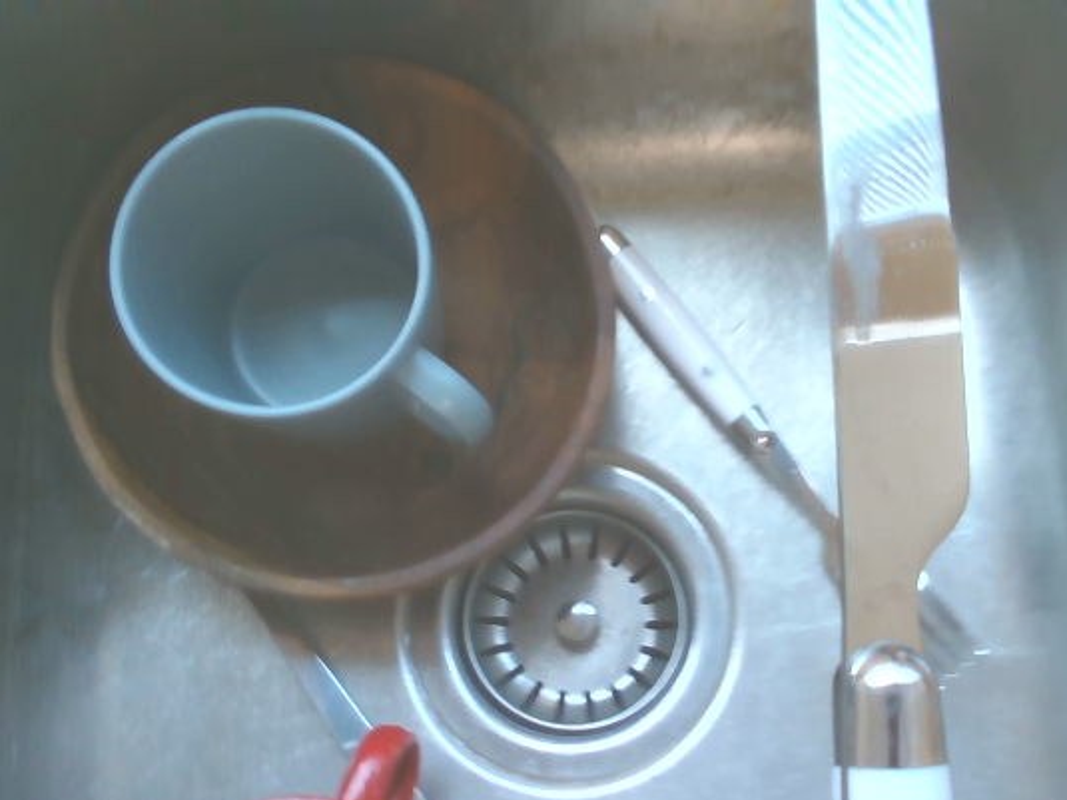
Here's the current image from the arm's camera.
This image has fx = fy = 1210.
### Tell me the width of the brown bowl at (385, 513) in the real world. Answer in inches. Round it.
Approx. 7 in

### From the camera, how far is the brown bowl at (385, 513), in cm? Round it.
Approx. 40 cm

